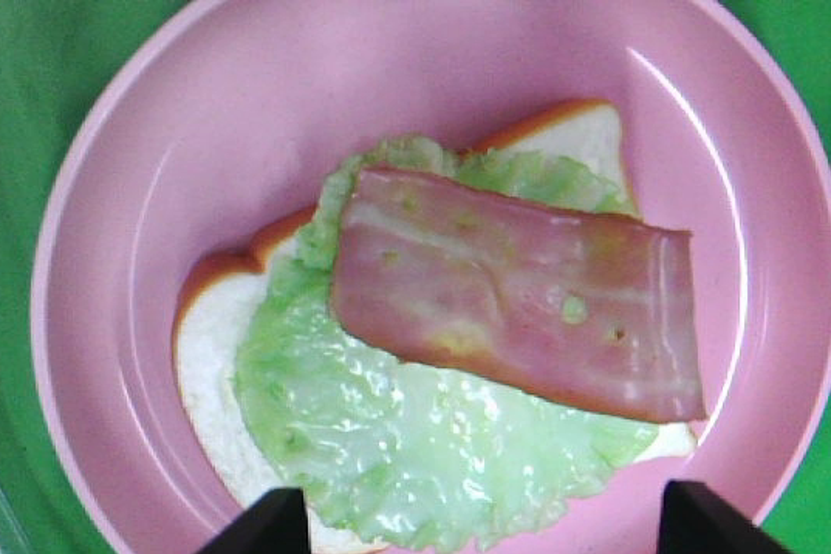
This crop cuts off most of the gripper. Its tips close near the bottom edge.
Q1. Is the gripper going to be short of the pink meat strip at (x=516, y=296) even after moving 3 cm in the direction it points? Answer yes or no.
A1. Yes.

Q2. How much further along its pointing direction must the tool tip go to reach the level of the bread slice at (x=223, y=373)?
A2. 7.9 cm.

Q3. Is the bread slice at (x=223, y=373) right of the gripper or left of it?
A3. Left.

